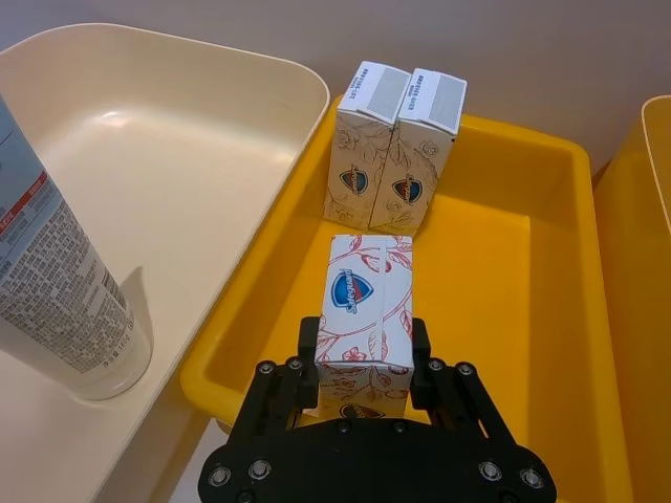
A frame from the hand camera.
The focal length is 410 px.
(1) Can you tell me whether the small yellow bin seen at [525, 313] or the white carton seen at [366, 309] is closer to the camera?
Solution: The white carton
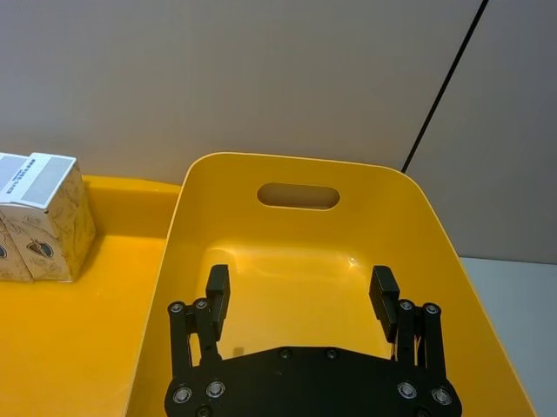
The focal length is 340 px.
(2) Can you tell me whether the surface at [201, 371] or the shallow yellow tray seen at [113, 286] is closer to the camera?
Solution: The surface at [201, 371]
